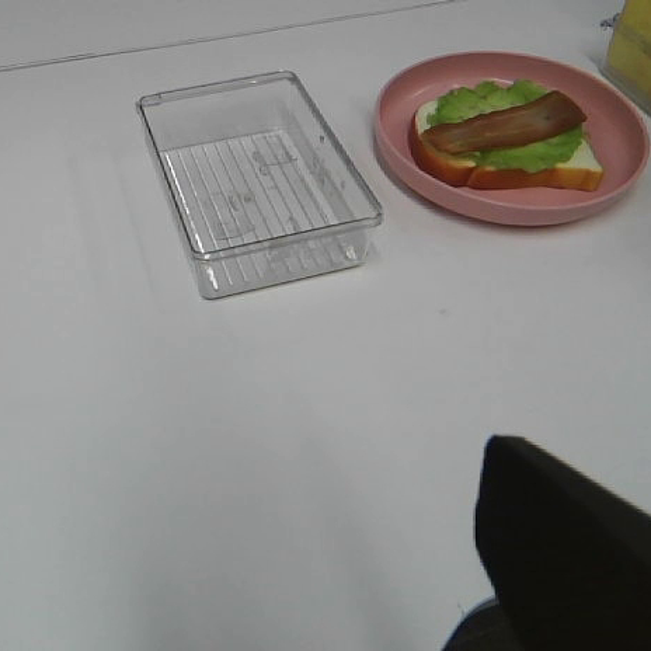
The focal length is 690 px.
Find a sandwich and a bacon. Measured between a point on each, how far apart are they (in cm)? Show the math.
Sandwich: pixel (487, 136), depth ≈ 53.6 cm
Bacon: pixel (521, 125), depth ≈ 54.0 cm
Offset in the image plane ≈ 2.9 cm
Depth offset = 54.0 − 53.6 = 0.4 cm
Distance = √(offset in the image plane² + depth offset²) = √(2.9² + 0.4²) = 2.9 cm
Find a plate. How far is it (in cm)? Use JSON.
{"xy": [618, 133], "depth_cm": 55.9}
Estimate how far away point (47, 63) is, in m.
0.68
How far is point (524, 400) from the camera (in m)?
0.42
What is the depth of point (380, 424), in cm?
41.0
